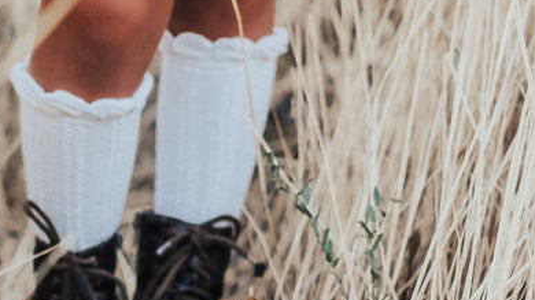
width (the cable knit sock at pixel <211, 121>): 8.5 centimetres
